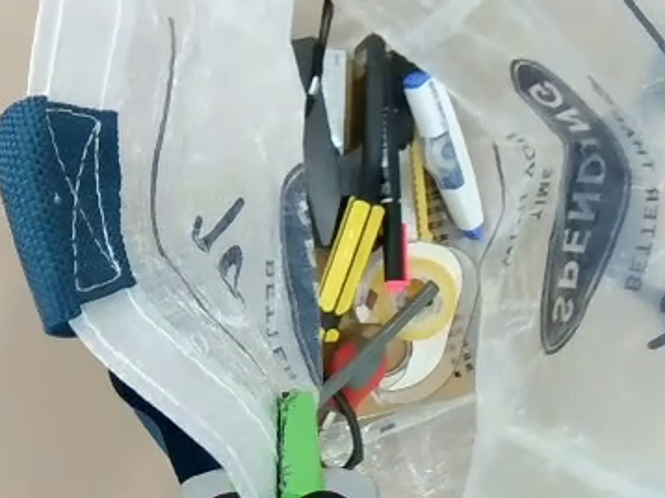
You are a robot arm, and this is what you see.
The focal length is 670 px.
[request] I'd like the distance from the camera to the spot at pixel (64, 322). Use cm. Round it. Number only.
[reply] 10
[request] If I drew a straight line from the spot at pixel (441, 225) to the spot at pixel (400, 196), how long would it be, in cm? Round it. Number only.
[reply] 6
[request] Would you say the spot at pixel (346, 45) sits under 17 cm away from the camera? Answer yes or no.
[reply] No
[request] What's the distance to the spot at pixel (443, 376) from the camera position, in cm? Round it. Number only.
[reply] 40
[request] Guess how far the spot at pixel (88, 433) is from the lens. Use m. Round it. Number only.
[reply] 0.36
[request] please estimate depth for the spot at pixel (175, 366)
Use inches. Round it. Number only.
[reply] 4
